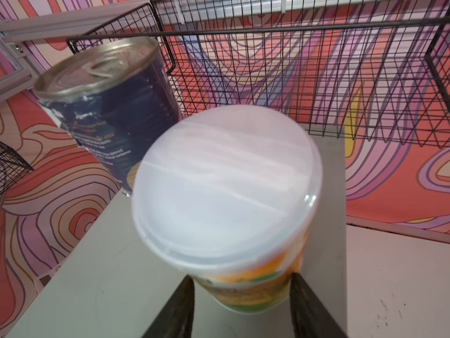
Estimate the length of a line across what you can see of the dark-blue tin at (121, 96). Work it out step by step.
Actual size: about 7.7 cm
Opposite edges: (77, 142), (161, 55)
Size in pixels = sqrt((161 - 77)^2 + (142 - 55)^2) = 121 px
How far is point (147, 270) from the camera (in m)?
0.146
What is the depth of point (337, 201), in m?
0.157
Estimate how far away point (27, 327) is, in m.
0.134
